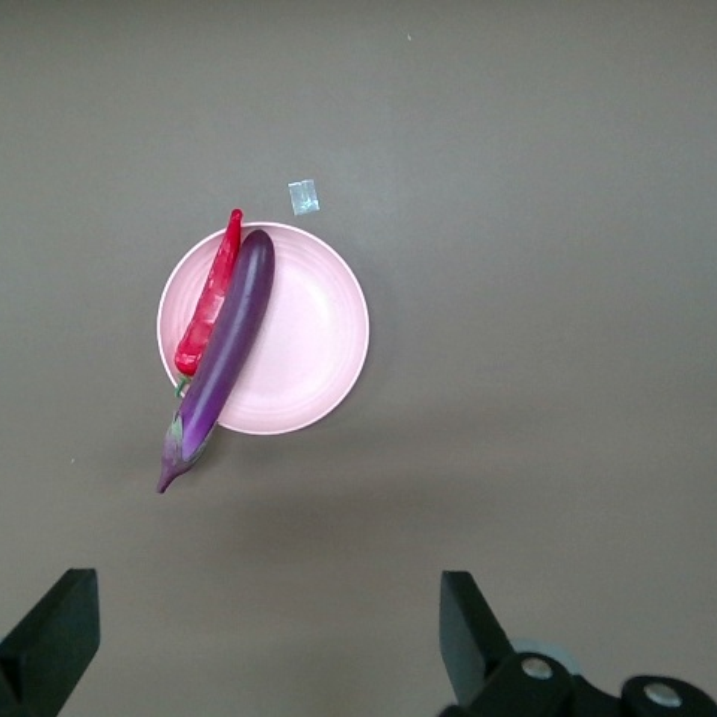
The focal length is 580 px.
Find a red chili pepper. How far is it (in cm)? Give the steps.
Pixel: (194, 339)
Edges: (181, 372), (240, 228)
Span in the image = sqrt((240 - 181)^2 + (372 - 228)^2) = 156 px
Actual span: about 14.2 cm
Depth = focal length * actual span / span in the image = 580 * 14.2 / 156 = 52.8 cm
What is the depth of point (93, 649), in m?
0.146
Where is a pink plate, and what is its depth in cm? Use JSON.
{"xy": [305, 365], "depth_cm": 55.3}
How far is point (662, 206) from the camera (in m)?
0.532
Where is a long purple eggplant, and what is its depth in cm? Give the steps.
Pixel: (248, 295)
Edges: (174, 478), (270, 237)
Span in the image = sqrt((270 - 174)^2 + (478 - 237)^2) = 259 px
Actual span: about 23.8 cm
Depth = focal length * actual span / span in the image = 580 * 23.8 / 259 = 53.3 cm
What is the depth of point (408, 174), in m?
0.539
